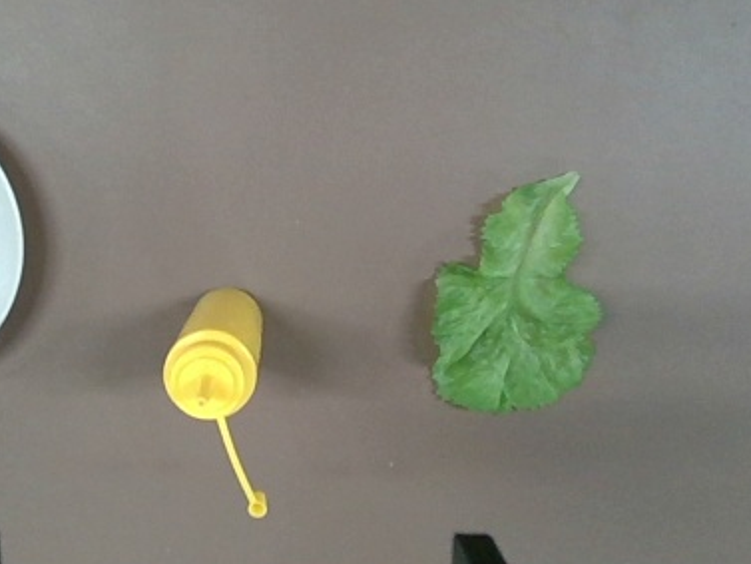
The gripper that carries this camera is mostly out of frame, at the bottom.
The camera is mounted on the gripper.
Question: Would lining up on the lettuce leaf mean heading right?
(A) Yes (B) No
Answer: (A) Yes

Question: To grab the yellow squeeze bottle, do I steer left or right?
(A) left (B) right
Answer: (A) left

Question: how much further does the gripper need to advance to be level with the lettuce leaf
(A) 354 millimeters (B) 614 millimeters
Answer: (A) 354 millimeters

